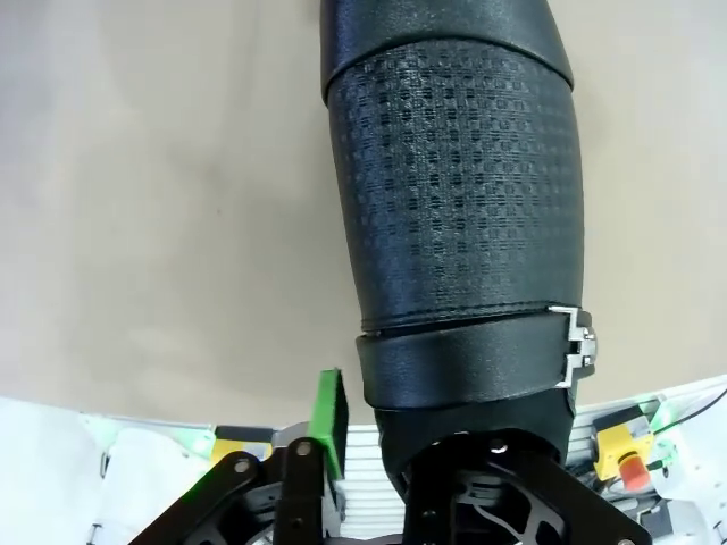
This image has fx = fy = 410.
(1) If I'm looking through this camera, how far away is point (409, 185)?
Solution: Around 10.2 centimetres
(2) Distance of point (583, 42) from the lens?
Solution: Around 12.7 centimetres
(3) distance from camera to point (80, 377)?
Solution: Around 24.0 centimetres
